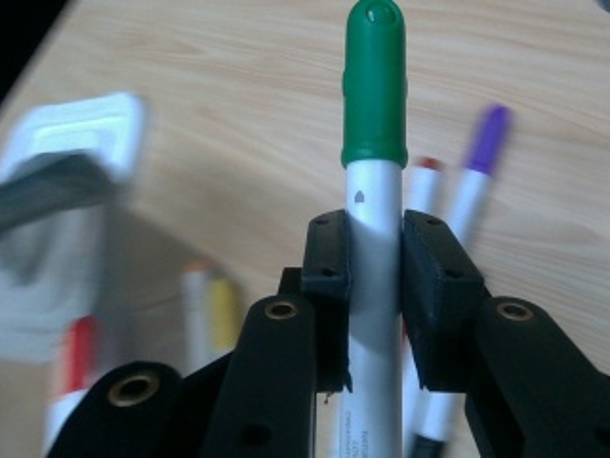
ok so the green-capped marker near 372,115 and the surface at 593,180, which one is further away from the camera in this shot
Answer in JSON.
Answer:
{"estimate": "surface at 593,180"}
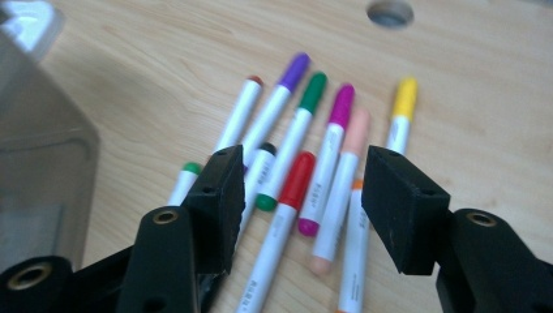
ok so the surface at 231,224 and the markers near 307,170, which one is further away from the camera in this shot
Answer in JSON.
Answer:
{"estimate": "markers near 307,170"}
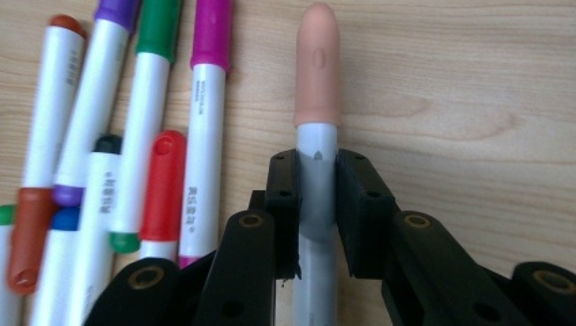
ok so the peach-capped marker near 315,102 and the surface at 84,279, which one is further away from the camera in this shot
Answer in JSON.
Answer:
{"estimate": "surface at 84,279"}
